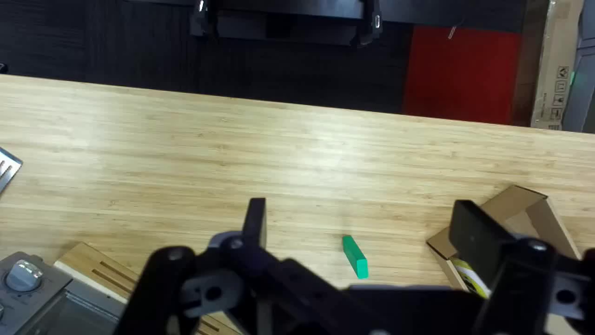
> Of point column 274, row 233 and point column 305, row 53, which sits deeper in the scene?
point column 305, row 53
> Distance from camera to the carton seen at column 555, row 56: does it exceed 2.5 m? Answer yes or no.
no
> What depth would a depth sensor at the camera report for point column 222, row 53?
1.30 m
> How far is the carton seen at column 555, row 56 away from point column 220, row 73?
1.26 m
> Which of point column 523, row 40 and point column 226, row 130 is at the greater distance from the camera?
point column 523, row 40
